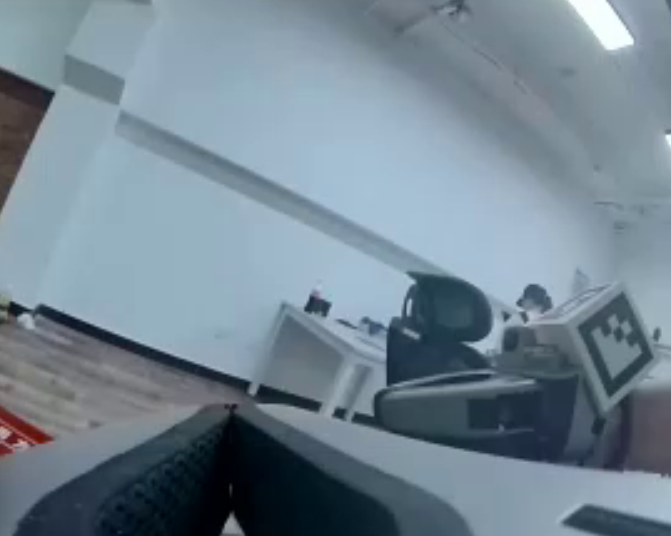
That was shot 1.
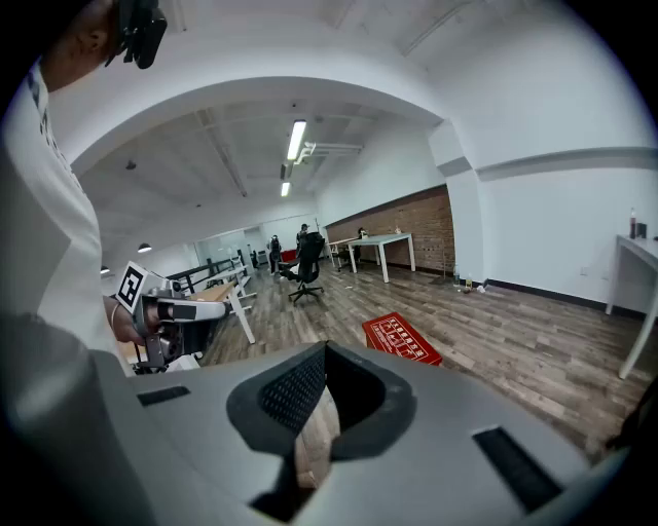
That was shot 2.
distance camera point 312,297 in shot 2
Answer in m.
about 2.61 m
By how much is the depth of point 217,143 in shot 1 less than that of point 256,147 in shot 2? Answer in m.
0.59 m
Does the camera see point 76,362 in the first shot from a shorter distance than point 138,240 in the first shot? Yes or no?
yes
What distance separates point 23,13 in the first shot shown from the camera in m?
about 1.49 m
